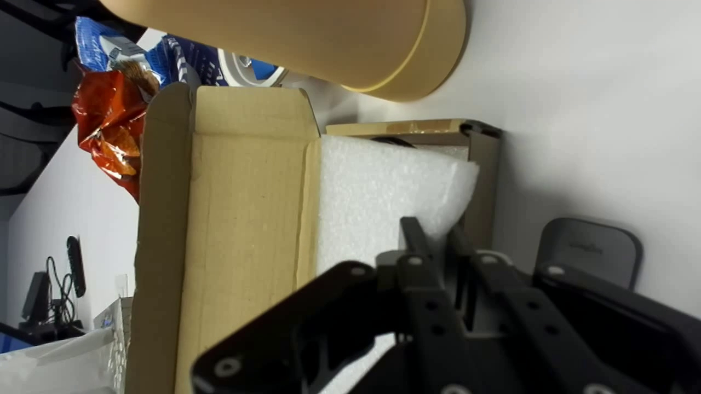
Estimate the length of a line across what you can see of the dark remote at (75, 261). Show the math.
Actual size ≈ 17.0 cm
Edge pixels: (71, 236), (81, 296)
Size in the image = √((81 − 71)² + (296 − 236)²) = 61 px
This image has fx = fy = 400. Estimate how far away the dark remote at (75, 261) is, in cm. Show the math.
Depth = focal length × actual size / size in the image = 400 × 17.0 / 61 = 111.5 cm
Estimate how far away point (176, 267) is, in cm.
34.5
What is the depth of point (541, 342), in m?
0.084
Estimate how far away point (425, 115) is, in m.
0.296
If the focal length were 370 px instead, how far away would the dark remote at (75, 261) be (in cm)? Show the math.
Depth = focal length × actual size / size in the image = 370 × 17.0 / 61 = 103.1 cm
